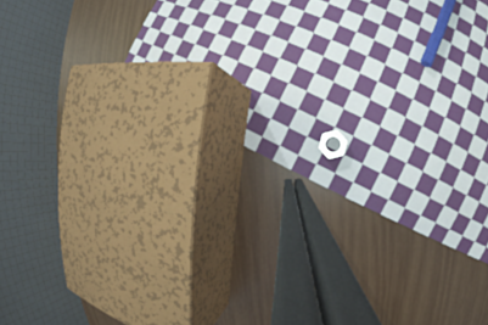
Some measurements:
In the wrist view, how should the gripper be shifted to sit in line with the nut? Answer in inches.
0.8 in to the right, then 1.1 in up
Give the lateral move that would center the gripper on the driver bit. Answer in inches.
3.5 in to the right
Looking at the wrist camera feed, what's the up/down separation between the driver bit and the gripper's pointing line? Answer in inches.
3.7 in up
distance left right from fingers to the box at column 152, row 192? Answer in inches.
2.3 in to the left
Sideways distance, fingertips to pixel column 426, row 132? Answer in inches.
2.9 in to the right
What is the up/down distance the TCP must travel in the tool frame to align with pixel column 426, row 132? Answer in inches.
1.2 in up
